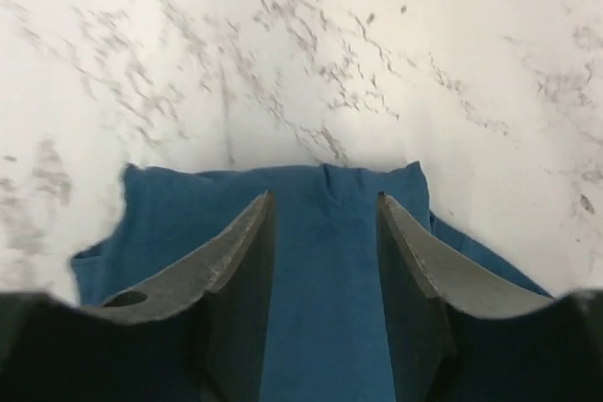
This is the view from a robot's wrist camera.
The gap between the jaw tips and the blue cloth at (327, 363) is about 0.17 m.
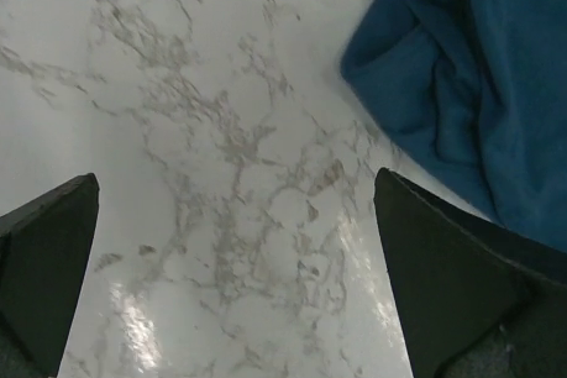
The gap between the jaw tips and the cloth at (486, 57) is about 0.16 m.
